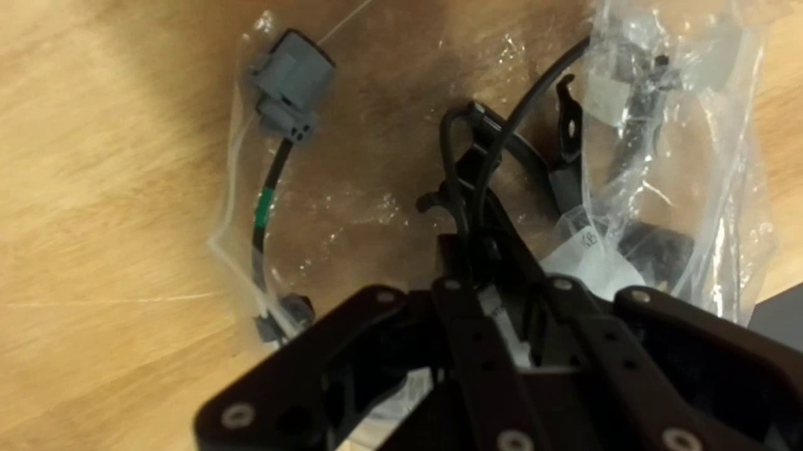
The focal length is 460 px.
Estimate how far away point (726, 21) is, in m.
0.195
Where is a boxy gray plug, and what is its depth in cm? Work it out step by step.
Position in the image: (293, 74)
Opposite edges: (268, 130), (311, 41)
Size in pixels = √((311 − 268)² + (130 − 41)²) = 99 px
Actual size ≈ 3.6 cm
Depth = focal length × actual size / size in pixels = 460 × 3.6 / 99 = 16.7 cm
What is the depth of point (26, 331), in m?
0.190
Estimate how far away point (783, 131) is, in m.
0.233
